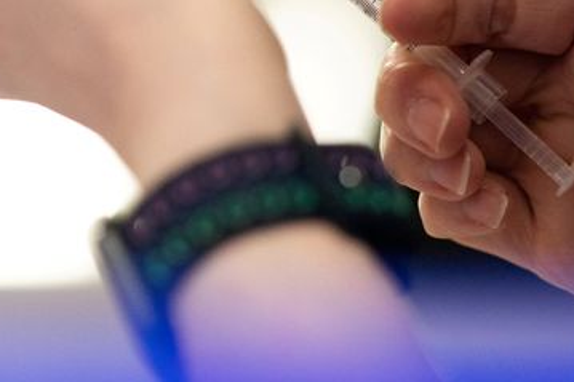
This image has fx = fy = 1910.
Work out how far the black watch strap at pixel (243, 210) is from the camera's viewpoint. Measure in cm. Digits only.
35.9

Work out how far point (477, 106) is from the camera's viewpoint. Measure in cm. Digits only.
50.4

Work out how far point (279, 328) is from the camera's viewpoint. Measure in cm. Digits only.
34.6

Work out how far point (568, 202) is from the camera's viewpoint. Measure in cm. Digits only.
50.9

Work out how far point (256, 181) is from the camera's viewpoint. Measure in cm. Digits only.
36.1

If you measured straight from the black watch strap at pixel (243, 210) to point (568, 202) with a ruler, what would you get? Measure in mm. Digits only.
173

